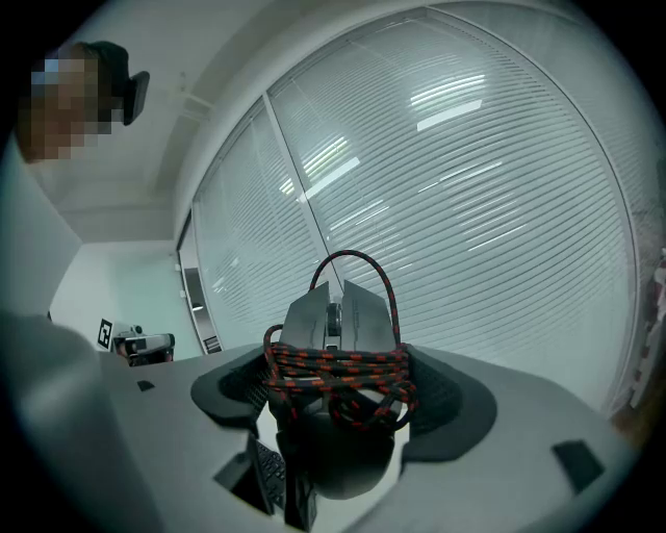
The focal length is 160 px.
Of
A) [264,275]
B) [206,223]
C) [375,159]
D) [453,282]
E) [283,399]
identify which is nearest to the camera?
[283,399]

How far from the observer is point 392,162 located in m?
0.42

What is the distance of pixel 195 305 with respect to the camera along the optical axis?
303.2 cm

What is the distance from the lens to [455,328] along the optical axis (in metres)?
0.37

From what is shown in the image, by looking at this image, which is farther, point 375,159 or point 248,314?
point 248,314

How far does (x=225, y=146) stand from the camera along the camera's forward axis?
2.769ft

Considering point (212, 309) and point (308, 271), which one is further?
point (212, 309)

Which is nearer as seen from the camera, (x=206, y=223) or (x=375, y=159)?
(x=375, y=159)

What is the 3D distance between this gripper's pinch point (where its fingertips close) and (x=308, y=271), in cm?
48.0

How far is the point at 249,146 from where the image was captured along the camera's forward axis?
0.74 m

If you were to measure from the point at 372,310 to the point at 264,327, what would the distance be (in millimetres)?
779

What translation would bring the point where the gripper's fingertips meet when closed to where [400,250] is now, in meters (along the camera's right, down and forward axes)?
(0.198, -0.097, 0.325)

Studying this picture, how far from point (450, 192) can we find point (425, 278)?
0.25m

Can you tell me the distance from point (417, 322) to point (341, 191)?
0.48 meters

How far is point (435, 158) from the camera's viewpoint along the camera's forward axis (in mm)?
358

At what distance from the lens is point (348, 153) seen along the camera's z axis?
1.569ft

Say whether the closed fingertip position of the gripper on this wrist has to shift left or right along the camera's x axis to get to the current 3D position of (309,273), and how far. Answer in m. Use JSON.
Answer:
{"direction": "left", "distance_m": 0.083}

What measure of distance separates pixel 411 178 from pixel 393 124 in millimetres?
215

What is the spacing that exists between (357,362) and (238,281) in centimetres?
91.9

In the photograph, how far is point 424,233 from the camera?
39.8cm

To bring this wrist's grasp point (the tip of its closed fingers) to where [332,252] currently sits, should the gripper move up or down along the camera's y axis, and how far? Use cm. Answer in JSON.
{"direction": "up", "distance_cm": 9.7}

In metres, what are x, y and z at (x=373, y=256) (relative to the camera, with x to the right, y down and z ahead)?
(0.119, -0.027, 0.466)

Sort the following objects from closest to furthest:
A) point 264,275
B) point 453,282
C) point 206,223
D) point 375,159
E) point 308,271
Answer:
point 453,282 → point 375,159 → point 308,271 → point 264,275 → point 206,223

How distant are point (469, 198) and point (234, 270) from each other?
1.09m

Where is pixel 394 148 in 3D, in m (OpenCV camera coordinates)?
(0.192, -0.368, 0.408)

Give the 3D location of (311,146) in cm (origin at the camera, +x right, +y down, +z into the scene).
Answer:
(-9.0, -48.2, 54.1)

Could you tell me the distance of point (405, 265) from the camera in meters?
0.43
